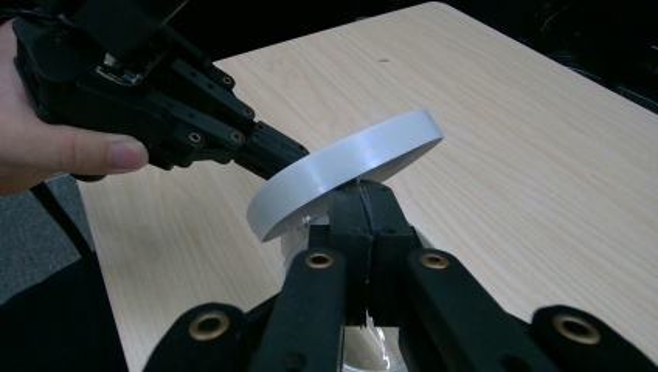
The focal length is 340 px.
proximity winner point (280, 47) vs point (415, 316): Point (415, 316)
d(point (384, 67), point (523, 188)): 23.1cm
point (492, 113) depth from viewpoint: 39.5cm
point (457, 155) depth from viewpoint: 34.7cm
depth at point (523, 188): 32.4cm
nearer to lens (point (384, 67) / point (86, 31)): Point (86, 31)
distance point (280, 47) to point (86, 31): 35.9cm
